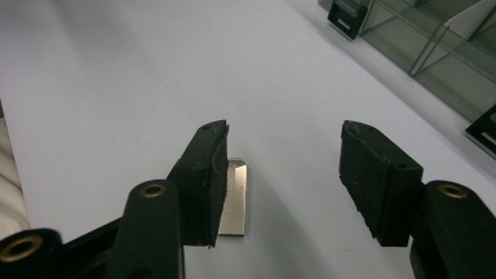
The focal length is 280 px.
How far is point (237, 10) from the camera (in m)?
0.220
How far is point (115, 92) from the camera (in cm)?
17.5
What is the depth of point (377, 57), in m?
0.195
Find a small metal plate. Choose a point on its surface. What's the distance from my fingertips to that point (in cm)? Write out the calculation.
Where the fingertips would meet: pixel (282, 141), depth: about 11.2 cm
Small metal plate: pixel (233, 217), depth: about 13.3 cm
Ahead = object depth - fingertip depth = 13.3 - 11.2 = 2.1 cm
Right of the fingertips: about -2.2 cm
Down from the fingertips: about 3.8 cm
Straight-line distance = sqrt(ahead^2 + right^2 + down^2) = sqrt(2.1^2 + (-2.2)^2 + 3.8^2) = 4.9 cm
